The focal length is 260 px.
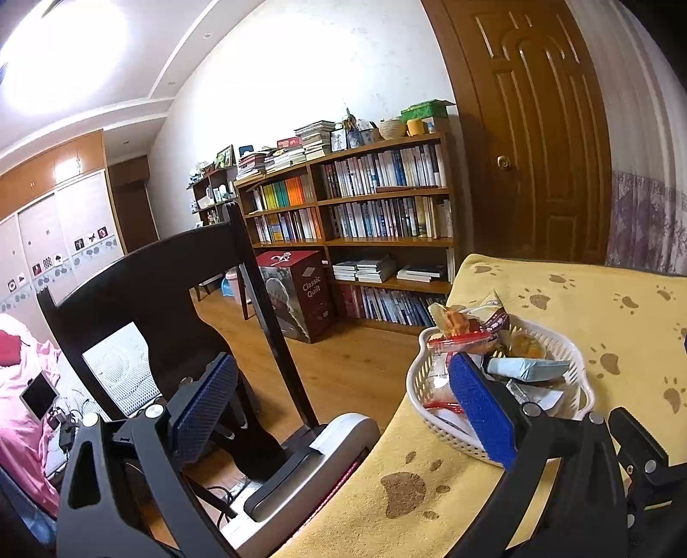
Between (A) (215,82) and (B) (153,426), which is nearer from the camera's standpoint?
(B) (153,426)

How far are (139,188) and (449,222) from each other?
576.6 cm

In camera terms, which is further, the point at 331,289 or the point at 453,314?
the point at 331,289

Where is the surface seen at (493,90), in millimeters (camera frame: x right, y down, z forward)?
(765, -952, 895)

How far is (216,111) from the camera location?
2.12 meters

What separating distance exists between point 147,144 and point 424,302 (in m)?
5.23

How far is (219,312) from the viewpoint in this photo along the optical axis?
95.14 inches

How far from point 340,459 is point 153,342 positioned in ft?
1.08

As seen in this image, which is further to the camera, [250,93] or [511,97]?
[250,93]

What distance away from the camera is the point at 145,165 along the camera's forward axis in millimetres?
3846

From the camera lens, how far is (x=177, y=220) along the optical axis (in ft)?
11.83

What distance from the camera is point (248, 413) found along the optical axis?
468 mm

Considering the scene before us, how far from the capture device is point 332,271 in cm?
171.3

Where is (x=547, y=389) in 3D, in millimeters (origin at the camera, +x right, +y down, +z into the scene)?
(167, 88, 151)

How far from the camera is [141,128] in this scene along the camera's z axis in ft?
9.12

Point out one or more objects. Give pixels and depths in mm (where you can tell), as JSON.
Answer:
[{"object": "white plastic basket", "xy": [576, 382]}, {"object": "dark wooden chair", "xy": [172, 296], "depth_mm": 366}]

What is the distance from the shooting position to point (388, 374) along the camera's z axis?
1.29m

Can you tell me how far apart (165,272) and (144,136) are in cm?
477.7
